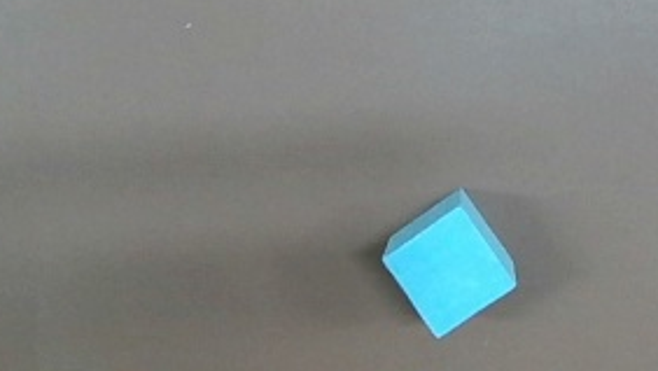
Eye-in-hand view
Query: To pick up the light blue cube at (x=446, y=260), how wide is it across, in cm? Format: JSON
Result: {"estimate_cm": 6.4}
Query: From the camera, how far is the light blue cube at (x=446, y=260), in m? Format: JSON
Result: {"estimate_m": 0.546}
